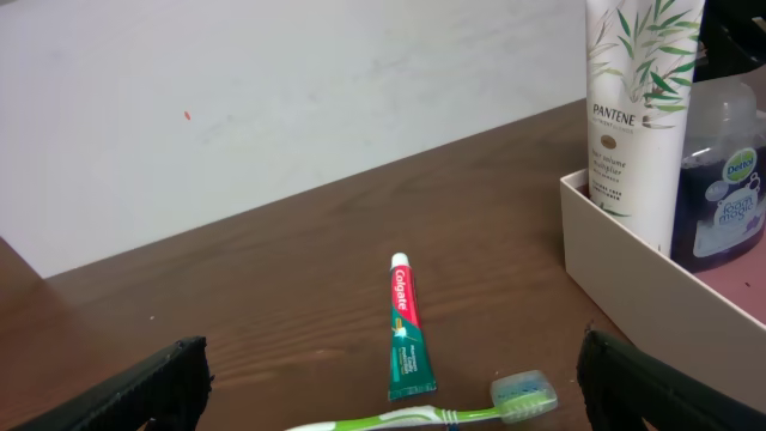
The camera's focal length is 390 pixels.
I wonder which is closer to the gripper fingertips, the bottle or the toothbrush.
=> the toothbrush
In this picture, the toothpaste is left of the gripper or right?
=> right
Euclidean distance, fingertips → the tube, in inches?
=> approximately 7.8 in
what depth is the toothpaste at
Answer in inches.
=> approximately 12.1 in
